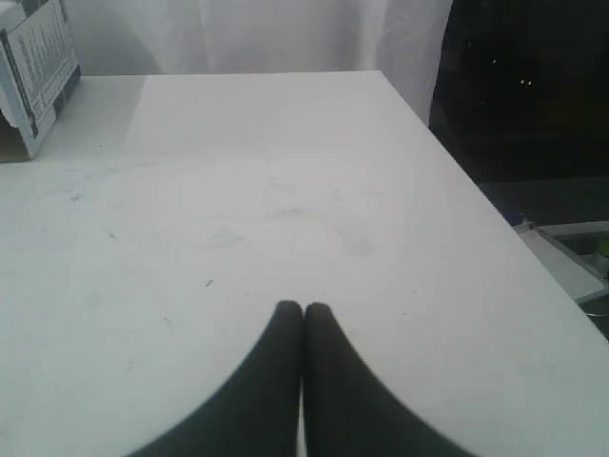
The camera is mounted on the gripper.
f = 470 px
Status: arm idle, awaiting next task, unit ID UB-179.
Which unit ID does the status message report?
The status message reports unit ID UB-179.
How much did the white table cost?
I can't tell the table's price from a photo.
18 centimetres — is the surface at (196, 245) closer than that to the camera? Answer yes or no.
No.
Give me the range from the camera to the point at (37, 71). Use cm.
46.8
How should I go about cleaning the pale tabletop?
Wipe it gently with a damp cloth.
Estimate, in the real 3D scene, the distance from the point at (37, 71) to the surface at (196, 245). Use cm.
26.4
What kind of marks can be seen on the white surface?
Faint grey smudges and scuffs.
